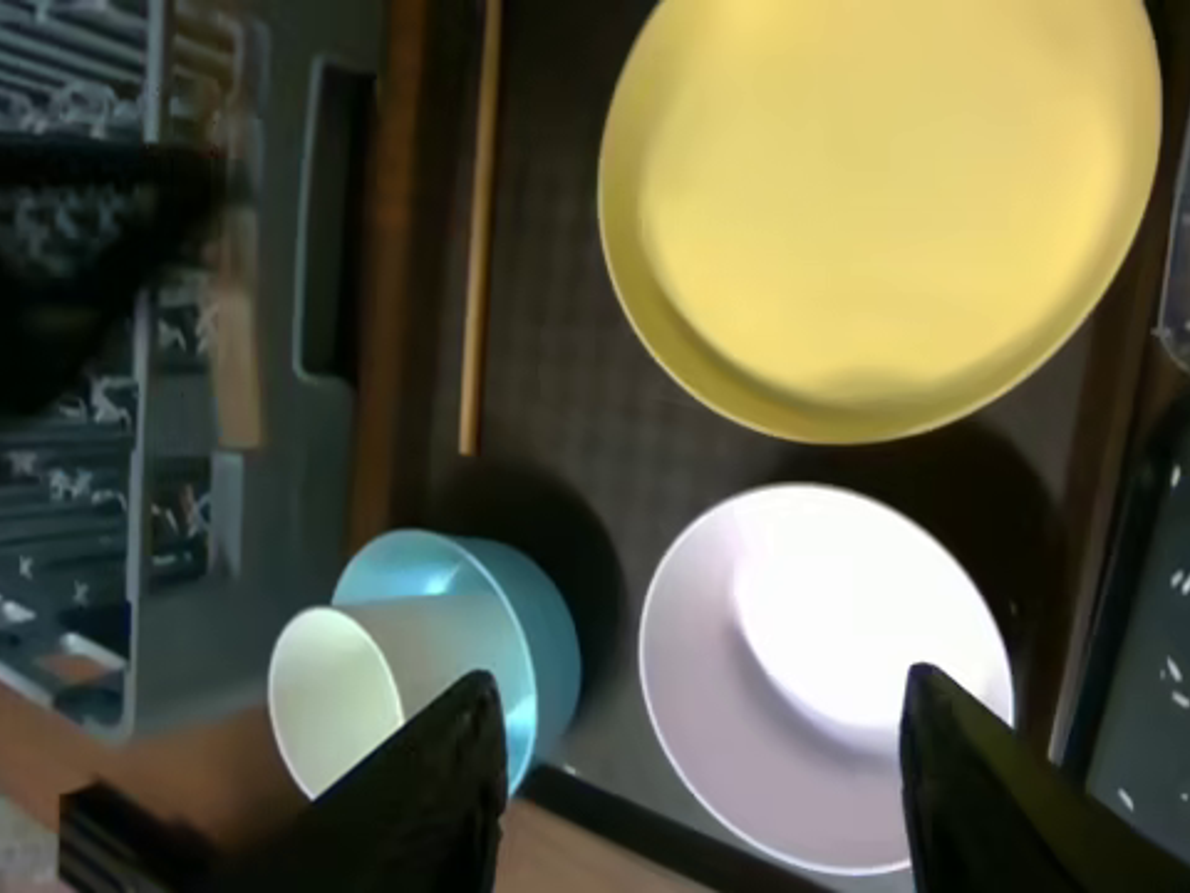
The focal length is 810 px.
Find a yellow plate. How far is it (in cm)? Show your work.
Position in the image: (878, 157)
Edges: (601, 222), (1136, 222)
Apparent size = 1136 − 601 = 535 px
Actual size ≈ 17.9 cm
Distance = focal length × actual size / apparent size = 810 × 17.9 / 535 = 27.1 cm
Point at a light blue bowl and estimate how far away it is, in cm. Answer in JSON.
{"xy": [415, 561], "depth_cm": 33.8}
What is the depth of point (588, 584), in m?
0.339
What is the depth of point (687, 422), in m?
0.314
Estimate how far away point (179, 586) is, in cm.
35.0
